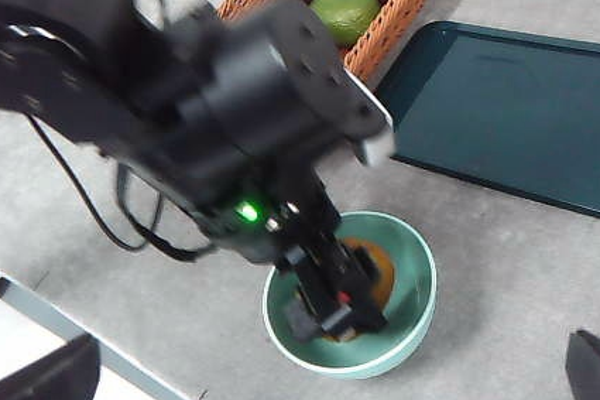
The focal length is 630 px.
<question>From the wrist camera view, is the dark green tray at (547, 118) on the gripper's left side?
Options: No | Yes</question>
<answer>No</answer>
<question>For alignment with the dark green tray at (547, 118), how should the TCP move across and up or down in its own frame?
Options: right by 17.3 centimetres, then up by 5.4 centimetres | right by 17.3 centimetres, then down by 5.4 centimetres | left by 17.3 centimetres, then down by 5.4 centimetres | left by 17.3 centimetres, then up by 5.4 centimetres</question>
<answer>right by 17.3 centimetres, then down by 5.4 centimetres</answer>
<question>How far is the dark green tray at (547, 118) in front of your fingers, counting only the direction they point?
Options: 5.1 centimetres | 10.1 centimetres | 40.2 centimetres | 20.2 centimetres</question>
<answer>40.2 centimetres</answer>
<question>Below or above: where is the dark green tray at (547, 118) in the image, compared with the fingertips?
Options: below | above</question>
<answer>above</answer>
